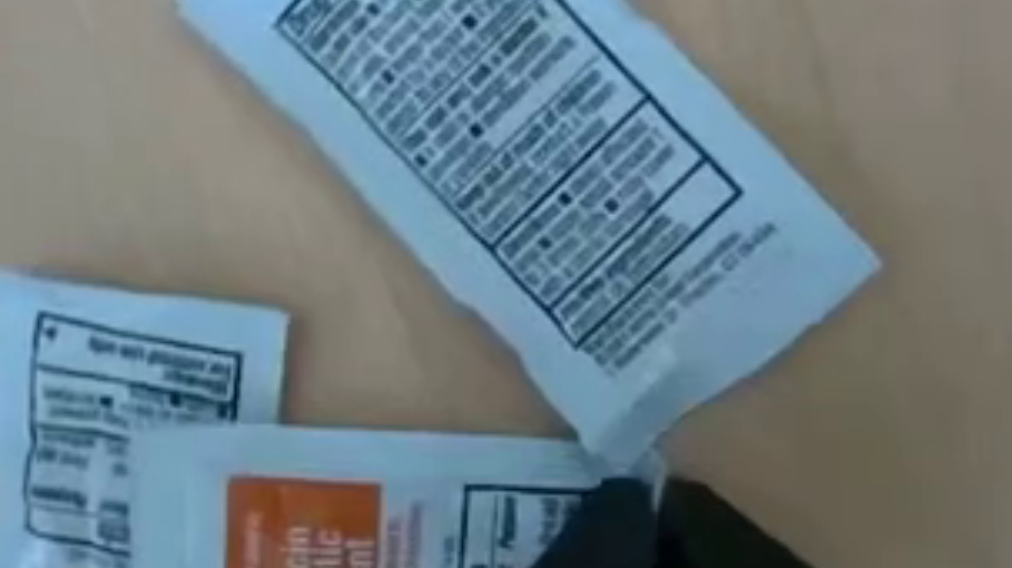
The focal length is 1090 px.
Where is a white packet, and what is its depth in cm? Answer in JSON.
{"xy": [599, 205], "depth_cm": 10.3}
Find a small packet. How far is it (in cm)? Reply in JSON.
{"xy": [339, 542], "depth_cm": 11.1}
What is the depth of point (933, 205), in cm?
10.1
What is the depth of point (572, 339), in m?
0.10
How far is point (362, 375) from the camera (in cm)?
10.9
